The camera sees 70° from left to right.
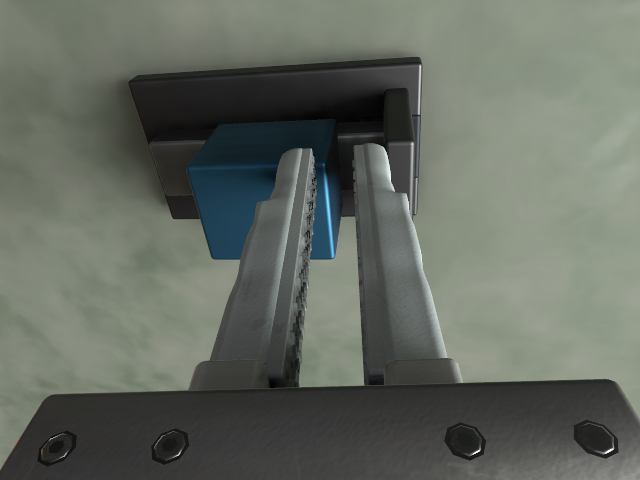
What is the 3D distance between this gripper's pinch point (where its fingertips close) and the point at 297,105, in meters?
0.07

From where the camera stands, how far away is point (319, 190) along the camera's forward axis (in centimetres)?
17.3

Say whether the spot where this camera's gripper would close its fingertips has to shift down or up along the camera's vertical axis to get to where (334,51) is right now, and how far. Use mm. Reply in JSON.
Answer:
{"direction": "up", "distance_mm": 61}

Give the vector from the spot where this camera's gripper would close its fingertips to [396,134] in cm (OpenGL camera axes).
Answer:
(2.2, 1.1, 0.4)

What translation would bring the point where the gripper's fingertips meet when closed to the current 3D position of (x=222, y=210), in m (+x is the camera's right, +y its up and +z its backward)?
(-0.044, -0.015, -0.017)

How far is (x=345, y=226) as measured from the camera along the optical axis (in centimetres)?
26.8

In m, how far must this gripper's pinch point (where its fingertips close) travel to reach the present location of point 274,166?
0.02

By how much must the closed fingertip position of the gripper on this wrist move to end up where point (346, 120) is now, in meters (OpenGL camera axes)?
(0.007, 0.031, -0.052)

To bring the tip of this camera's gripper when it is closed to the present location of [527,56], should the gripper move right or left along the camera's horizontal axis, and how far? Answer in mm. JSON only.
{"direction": "right", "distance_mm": 87}

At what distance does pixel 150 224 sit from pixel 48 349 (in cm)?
17.6

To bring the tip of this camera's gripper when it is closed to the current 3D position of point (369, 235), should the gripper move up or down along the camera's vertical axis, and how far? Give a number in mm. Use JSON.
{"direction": "down", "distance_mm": 25}

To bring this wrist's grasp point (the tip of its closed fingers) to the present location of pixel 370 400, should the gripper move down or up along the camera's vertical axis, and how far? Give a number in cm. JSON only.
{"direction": "down", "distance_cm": 4.8}

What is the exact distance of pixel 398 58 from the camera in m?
0.21

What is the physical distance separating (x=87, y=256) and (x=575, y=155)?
29.9cm

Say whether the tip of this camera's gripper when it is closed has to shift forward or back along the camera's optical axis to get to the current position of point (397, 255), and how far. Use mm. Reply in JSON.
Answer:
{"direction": "back", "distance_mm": 62}

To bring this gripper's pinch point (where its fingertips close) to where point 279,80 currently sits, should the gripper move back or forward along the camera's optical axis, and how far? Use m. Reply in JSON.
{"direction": "forward", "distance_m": 0.044}

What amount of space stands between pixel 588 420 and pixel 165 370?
0.36m

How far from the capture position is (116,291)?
1.058ft

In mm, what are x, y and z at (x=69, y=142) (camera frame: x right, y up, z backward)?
(-141, 55, -256)

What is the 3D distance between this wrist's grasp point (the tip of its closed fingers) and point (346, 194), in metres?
0.08
